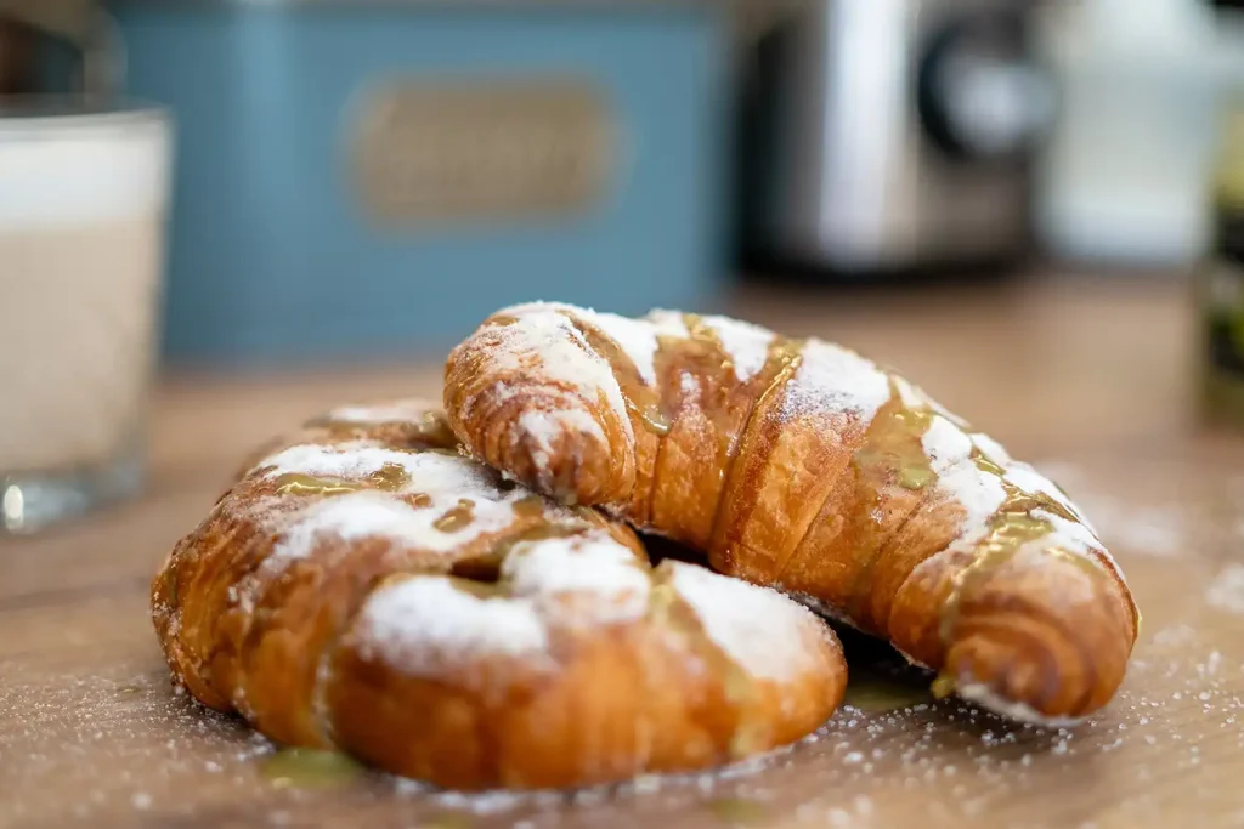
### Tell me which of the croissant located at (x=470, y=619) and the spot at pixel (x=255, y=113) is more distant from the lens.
spot at pixel (x=255, y=113)

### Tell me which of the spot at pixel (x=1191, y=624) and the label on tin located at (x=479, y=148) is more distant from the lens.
label on tin located at (x=479, y=148)

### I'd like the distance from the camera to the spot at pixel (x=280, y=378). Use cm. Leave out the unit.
73.1

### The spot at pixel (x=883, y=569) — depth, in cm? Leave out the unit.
40.2

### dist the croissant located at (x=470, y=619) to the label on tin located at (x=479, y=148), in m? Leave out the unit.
0.411

